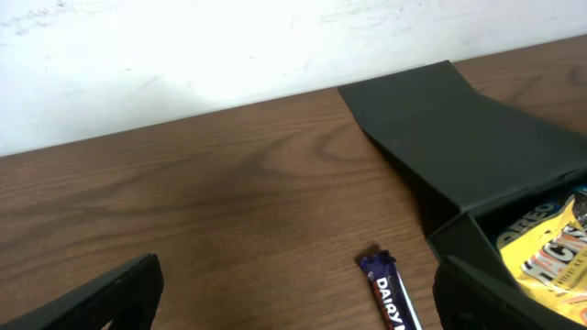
Side offset from my fingertips to the box at pixel (481, 159)? A rough figure will do. right by 8 in
How far is the box at pixel (481, 159) in front of your fingers, counting only the direction they point? A rough figure will do. approximately 9 in
the depth at the blue Cadbury Dairy Milk bar at pixel (378, 266)? A rough figure will do. approximately 12 in
can u tell if the blue Cadbury Dairy Milk bar at pixel (378, 266) is left or right of gripper right
